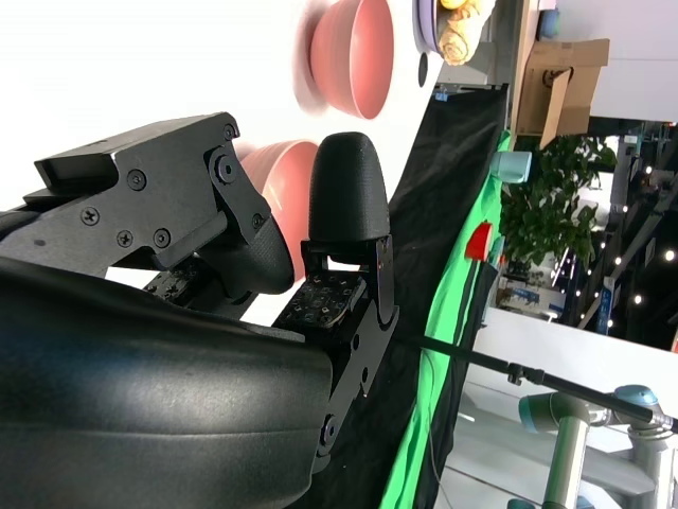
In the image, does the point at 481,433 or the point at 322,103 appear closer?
the point at 322,103

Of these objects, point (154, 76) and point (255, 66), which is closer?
point (154, 76)

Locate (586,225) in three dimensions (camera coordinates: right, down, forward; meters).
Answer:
(1.870, -0.247, 3.174)

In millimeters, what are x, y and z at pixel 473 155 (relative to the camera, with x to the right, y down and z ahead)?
(318, -248, 1013)

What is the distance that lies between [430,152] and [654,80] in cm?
154.1

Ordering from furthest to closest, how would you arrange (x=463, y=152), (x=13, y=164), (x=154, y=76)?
(x=463, y=152)
(x=154, y=76)
(x=13, y=164)

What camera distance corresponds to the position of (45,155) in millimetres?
205

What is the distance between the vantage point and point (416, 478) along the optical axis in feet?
3.166

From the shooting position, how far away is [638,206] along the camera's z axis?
14.010ft

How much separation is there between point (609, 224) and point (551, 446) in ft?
11.758

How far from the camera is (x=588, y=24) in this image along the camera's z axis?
1.812 meters

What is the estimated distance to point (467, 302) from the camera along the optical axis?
3.572ft

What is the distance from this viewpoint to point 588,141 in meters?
3.110

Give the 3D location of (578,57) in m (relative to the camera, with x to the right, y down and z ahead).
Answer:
(0.991, -0.835, 1.727)

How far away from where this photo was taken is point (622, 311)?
175.27 inches

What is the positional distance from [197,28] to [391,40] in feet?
0.743

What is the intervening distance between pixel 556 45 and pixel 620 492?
1715 mm

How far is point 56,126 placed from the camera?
0.684 ft

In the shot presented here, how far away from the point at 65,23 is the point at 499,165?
989mm

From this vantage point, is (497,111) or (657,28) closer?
(497,111)

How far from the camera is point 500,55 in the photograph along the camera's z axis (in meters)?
1.747

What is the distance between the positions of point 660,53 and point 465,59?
169.6 centimetres

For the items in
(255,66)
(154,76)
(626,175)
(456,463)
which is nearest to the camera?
(154,76)
